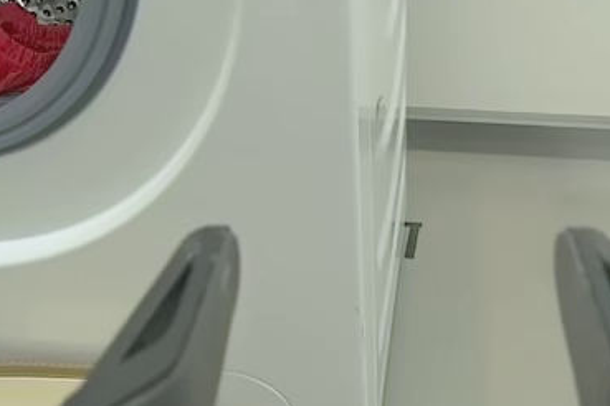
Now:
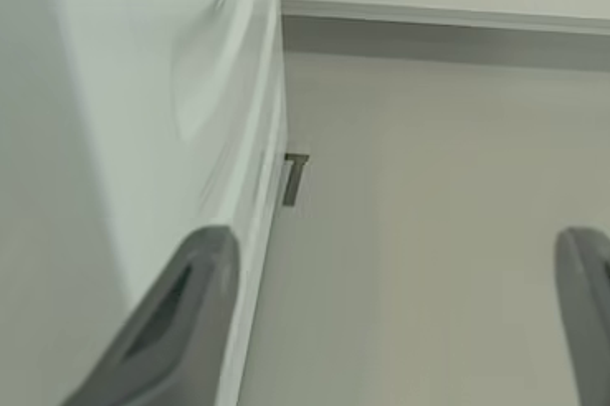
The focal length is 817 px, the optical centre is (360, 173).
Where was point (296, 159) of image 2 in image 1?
[413, 226]
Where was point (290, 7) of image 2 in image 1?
[412, 112]
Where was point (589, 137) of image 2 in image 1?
out of view
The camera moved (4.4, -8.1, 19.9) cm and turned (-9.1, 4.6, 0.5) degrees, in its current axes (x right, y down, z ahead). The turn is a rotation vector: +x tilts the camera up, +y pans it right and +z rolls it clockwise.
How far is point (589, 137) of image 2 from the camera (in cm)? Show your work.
Match in image 1: out of view, so can't triangulate
Depth ~ 84.0 cm
